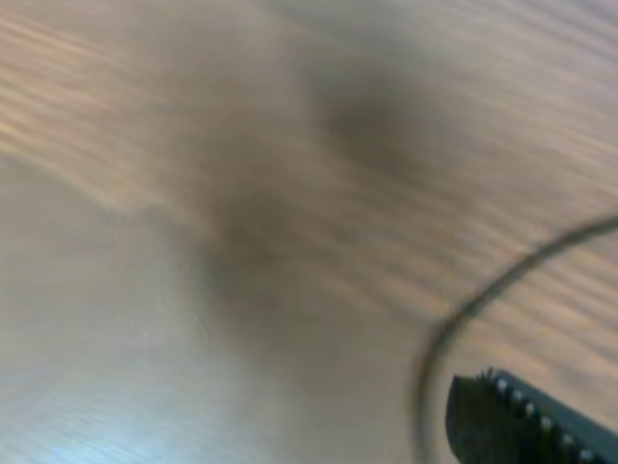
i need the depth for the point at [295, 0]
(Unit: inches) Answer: 13.0
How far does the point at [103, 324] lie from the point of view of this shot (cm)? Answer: 26.6
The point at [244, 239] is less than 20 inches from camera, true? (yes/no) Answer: yes
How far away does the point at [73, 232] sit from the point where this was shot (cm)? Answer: 27.4
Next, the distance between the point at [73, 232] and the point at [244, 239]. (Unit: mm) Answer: 88
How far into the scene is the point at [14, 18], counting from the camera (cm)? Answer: 29.8
